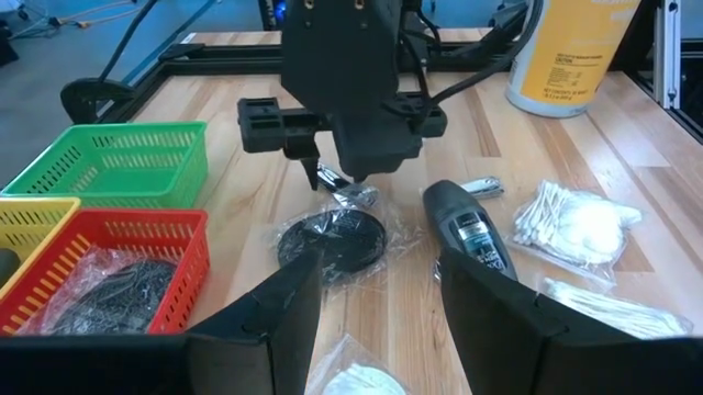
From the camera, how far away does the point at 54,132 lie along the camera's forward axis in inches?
81.88

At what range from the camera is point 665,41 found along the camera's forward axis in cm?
46.7

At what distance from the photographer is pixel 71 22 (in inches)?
131.76

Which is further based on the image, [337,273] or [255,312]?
[337,273]

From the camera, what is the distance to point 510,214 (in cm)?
34.2

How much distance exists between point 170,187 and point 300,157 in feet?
0.385

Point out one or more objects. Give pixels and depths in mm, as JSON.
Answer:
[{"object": "clipper", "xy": [354, 195], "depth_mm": 364}]

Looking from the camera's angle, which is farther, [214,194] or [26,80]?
[26,80]

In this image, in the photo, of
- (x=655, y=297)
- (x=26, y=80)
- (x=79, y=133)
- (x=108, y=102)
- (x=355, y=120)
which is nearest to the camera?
(x=355, y=120)

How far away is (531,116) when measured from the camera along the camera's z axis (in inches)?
18.19

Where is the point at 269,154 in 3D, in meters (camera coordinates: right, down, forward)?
(-0.101, -0.057, 0.429)

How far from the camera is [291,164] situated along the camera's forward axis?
415 millimetres

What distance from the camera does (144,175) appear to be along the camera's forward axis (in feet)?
1.344

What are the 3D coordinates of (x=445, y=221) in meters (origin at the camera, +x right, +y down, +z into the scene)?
(0.076, 0.017, 0.295)

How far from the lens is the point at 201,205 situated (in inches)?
14.56

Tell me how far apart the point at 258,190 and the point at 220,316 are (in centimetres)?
33.2

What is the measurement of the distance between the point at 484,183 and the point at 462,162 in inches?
2.08

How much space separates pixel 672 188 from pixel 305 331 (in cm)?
43.9
